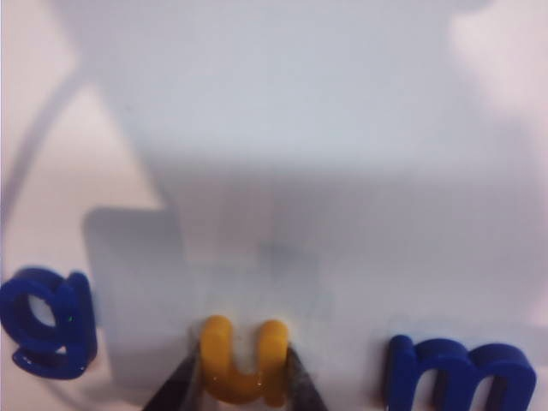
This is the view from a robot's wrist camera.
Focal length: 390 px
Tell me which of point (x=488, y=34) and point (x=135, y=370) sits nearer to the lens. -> Point (x=488, y=34)
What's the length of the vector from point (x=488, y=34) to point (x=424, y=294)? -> Approximately 5.5 centimeters
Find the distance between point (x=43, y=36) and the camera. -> Approximately 7.6 centimeters
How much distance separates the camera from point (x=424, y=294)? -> Approximately 9.0 centimeters
